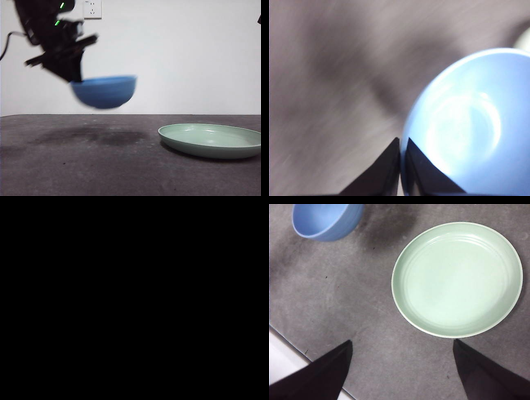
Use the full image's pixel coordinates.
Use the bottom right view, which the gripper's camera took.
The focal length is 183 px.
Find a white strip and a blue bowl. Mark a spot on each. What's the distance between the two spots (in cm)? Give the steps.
White strip: pixel (285, 365), depth ≈ 36.0 cm
Blue bowl: pixel (326, 220), depth ≈ 34.6 cm
Gap across the image ≈ 28.9 cm
Depth gap = 36.0 - 34.6 = 1.4 cm
Distance = √(gap across the image² + depth gap²) = √(28.9² + 1.4²) = 28.9 cm
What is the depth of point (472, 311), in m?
0.289
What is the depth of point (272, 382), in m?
0.357
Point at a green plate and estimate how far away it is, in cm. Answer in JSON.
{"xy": [457, 278], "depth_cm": 31.6}
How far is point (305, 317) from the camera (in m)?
0.387
